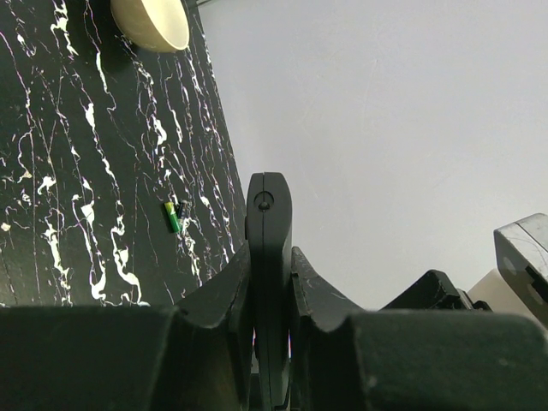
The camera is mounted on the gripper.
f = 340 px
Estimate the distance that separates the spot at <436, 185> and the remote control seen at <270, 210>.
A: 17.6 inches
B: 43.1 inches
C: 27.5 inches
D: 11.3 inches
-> C: 27.5 inches
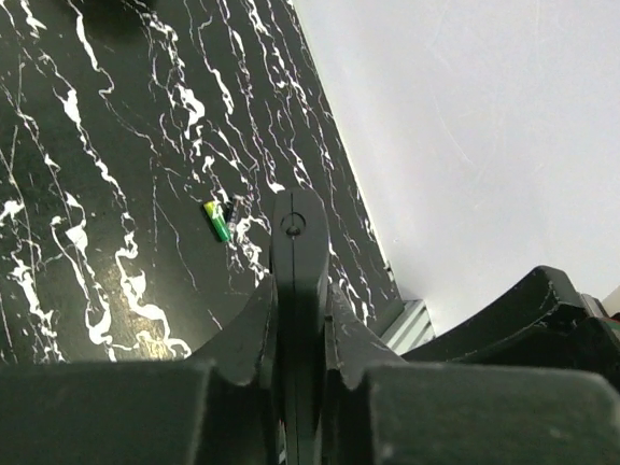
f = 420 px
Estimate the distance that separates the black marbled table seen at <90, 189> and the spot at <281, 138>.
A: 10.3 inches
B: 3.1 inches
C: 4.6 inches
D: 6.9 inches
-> A: 10.3 inches
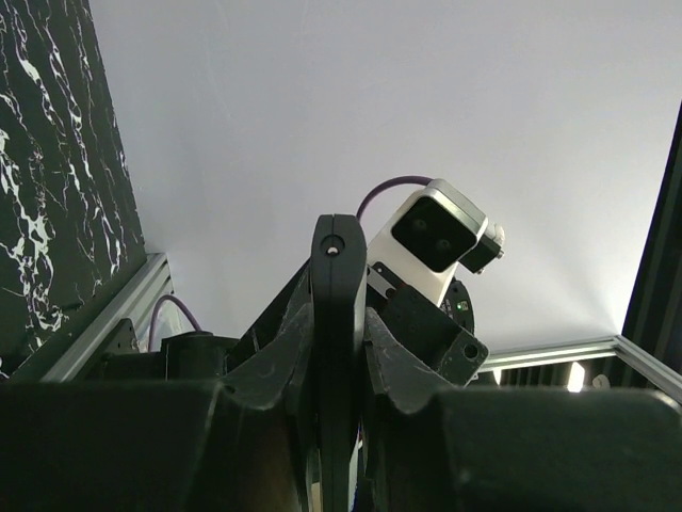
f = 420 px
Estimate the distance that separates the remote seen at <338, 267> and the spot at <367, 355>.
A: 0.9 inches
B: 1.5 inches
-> A: 0.9 inches
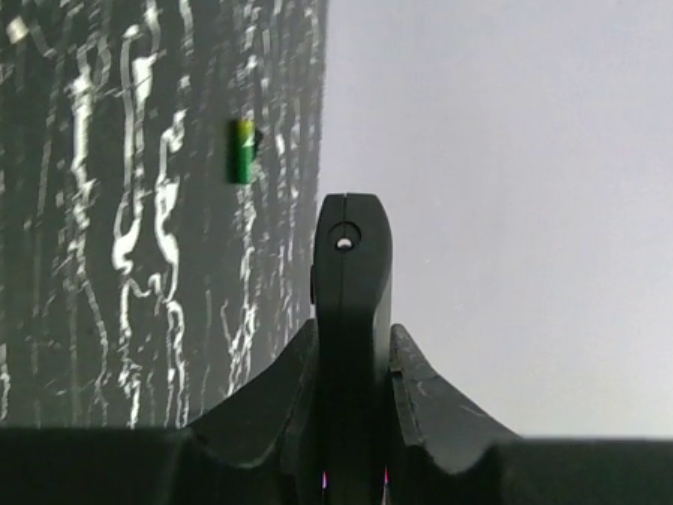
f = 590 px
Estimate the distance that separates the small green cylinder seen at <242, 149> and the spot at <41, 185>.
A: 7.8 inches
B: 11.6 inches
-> A: 7.8 inches
